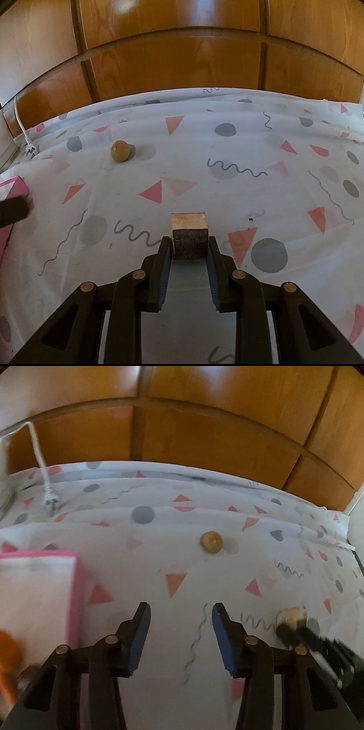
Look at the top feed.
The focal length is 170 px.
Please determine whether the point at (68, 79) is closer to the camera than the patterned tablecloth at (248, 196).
No.
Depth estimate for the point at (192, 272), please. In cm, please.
Roughly 10.9 centimetres.
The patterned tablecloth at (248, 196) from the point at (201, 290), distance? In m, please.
Roughly 0.094 metres.
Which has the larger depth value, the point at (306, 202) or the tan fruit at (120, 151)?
The tan fruit at (120, 151).
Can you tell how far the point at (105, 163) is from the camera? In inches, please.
Roughly 8.2 inches.
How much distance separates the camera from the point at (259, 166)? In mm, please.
Roughly 178 millimetres.
